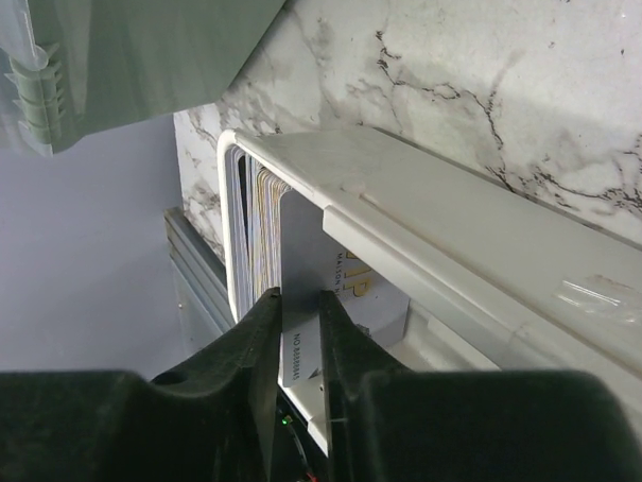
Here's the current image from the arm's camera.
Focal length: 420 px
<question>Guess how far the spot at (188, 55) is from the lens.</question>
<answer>19.0cm</answer>
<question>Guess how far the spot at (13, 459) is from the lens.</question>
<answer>2.9cm</answer>
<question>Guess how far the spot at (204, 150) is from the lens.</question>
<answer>33.6cm</answer>
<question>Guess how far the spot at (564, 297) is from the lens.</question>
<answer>8.3cm</answer>
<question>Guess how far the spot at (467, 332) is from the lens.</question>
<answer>7.7cm</answer>
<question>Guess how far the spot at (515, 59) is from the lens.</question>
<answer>11.6cm</answer>
